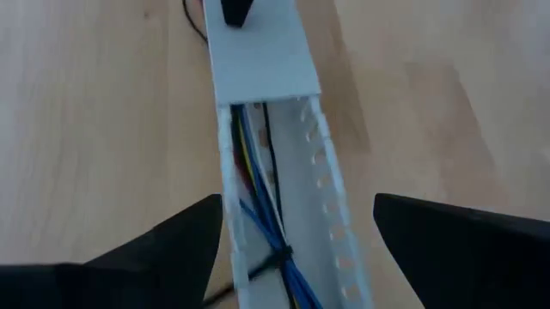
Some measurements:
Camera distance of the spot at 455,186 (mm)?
Approximately 177 millimeters

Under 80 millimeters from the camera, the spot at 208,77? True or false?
False

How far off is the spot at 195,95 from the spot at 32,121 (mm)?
Approximately 96 millimeters

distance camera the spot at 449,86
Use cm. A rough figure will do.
Approximately 21 centimeters

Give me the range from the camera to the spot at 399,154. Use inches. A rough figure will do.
Approximately 7 inches

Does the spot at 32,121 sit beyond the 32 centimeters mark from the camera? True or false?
False

